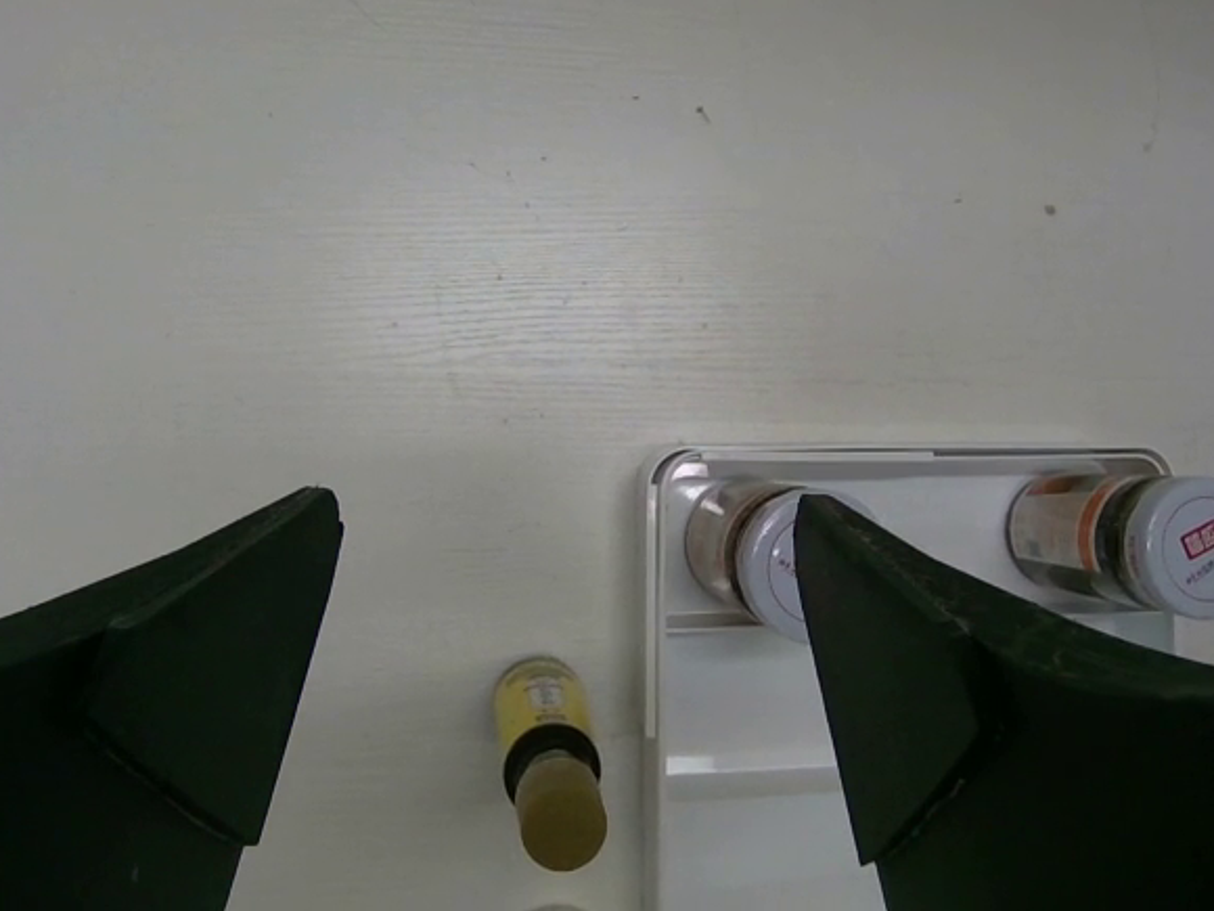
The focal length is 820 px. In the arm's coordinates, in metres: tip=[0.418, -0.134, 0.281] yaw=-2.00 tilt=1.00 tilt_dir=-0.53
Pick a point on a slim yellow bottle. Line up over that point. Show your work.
Slim yellow bottle: at (553, 765)
Going straight down, the gripper lands at: (500, 507)
Gap right in the image: about 0.013 m
Gap up in the image: about -0.086 m
Image right, in the arm's axes = (cos(yaw), sin(yaw)) = (cos(-2.00), sin(-2.00)) = (-0.416, -0.909)
Image up, in the arm's axes = (-sin(yaw), cos(yaw)) = (0.909, -0.416)
Move = gap right * image right + gap up * image up = 0.013 * (-0.416, -0.909) + (-0.086) * (0.909, -0.416) = (-0.084, 0.024) m
New position = tip + move = (0.418, -0.134) + (-0.084, 0.024) = (0.334, -0.110) m
Distance to move = sqrt((-0.084)^2 + 0.024^2) = 0.087 m
Lined up before the move (within 0.02 m)? 0.087 >= 0.02, so no
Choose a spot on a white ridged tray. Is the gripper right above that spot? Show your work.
White ridged tray: at (744, 803)
Going straight down, the gripper lands at: (500, 507)
Gap right in the image: about 0.124 m
Gap up in the image: about -0.148 m
Image right, in the arm's axes = (cos(yaw), sin(yaw)) = (cos(-2.00), sin(-2.00)) = (-0.416, -0.909)
Image up, in the arm's axes = (-sin(yaw), cos(yaw)) = (0.909, -0.416)
Move = gap right * image right + gap up * image up = 0.124 * (-0.416, -0.909) + (-0.148) * (0.909, -0.416) = (-0.186, -0.051) m
New position = tip + move = (0.418, -0.134) + (-0.186, -0.051) = (0.232, -0.185) m
Distance to move = sqrt((-0.186)^2 + (-0.051)^2) = 0.193 m
Lined up (within 0.02 m)? 0.193 >= 0.02, so no
